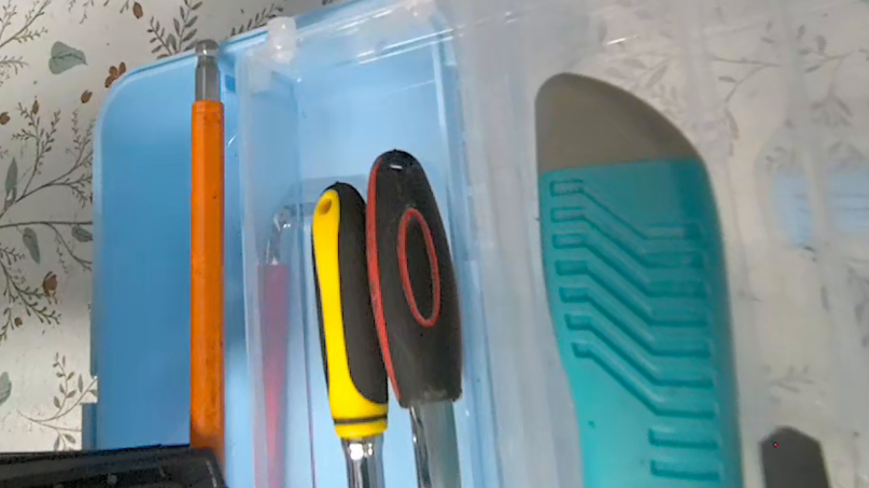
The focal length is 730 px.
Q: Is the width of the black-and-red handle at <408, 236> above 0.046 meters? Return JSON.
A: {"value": false}
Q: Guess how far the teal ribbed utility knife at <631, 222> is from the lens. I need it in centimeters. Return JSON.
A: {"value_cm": 14.0}
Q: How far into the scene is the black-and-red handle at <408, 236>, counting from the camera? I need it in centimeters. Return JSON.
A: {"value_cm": 19.7}
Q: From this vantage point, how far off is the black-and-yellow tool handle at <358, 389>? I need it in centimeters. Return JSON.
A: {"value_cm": 19.9}
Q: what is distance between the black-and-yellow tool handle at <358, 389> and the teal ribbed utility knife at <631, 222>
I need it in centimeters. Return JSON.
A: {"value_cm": 9.4}
